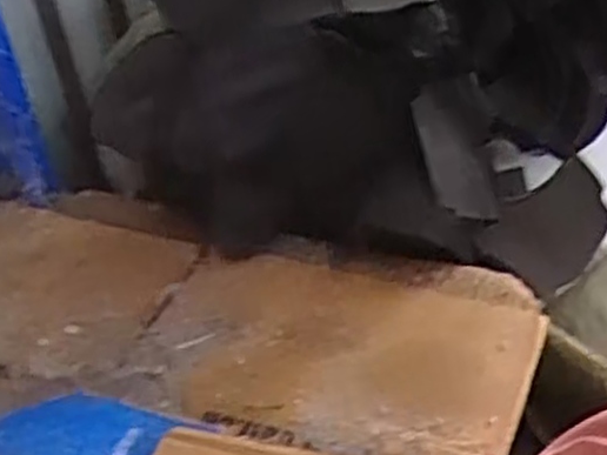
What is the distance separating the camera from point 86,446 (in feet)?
1.745

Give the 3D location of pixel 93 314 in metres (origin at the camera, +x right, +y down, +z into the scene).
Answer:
(-0.137, 0.057, 0.625)

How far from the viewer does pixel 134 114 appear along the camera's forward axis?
70.4cm

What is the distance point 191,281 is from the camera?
0.644 meters

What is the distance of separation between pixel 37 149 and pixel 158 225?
0.345 feet

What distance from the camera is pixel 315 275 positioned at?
62.6 centimetres

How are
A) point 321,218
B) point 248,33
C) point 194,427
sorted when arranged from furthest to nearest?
1. point 321,218
2. point 248,33
3. point 194,427

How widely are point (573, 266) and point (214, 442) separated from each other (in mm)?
375

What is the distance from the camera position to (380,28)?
66.9 centimetres

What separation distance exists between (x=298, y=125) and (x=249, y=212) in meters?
0.082

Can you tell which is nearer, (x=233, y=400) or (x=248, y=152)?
(x=233, y=400)

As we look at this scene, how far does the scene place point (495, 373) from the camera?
0.559 meters

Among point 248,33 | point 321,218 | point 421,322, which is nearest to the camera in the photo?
point 421,322

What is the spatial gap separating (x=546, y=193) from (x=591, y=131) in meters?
0.137

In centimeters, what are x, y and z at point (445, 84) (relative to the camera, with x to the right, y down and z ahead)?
(10.0, -10.1, 66.1)

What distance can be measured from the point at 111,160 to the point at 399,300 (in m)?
0.269

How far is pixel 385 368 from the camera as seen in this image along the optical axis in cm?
56.1

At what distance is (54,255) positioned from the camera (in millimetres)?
679

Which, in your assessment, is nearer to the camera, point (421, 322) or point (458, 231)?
point (421, 322)

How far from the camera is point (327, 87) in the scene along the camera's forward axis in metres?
0.661

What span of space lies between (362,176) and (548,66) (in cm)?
19.7

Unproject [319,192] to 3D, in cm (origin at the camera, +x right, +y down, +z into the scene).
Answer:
(1.2, -2.7, 72.4)

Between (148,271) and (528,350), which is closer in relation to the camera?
(528,350)
